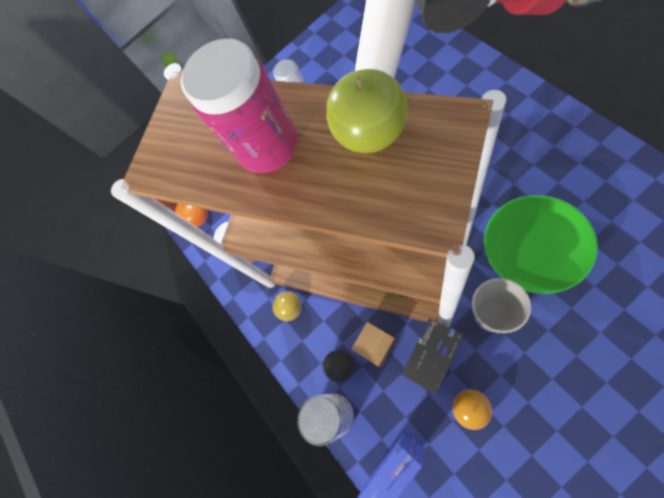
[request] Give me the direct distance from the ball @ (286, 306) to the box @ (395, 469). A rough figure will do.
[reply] 34 centimeters.
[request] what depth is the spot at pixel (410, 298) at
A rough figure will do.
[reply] 77 centimeters.
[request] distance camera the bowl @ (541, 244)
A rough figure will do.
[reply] 75 centimeters.
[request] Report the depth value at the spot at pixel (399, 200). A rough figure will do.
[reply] 36 centimeters.
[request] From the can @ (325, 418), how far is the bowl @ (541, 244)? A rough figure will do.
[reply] 50 centimeters.
